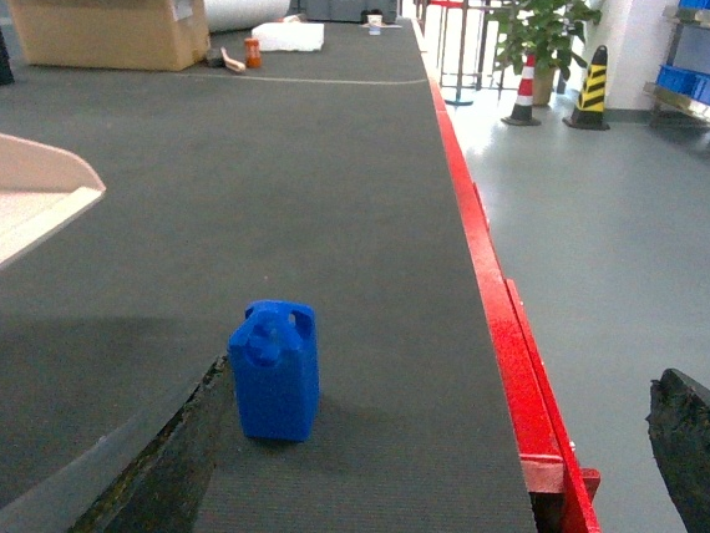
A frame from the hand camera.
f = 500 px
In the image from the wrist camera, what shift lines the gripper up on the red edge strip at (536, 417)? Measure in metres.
0.098 metres to the right; 0.221 metres down
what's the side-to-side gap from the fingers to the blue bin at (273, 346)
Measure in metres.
0.079 metres to the left
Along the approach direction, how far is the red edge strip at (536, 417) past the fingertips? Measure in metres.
approx. 0.175 metres
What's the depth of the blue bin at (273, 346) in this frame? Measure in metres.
approx. 0.300 metres
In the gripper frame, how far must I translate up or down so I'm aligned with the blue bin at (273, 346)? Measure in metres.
0.133 metres down
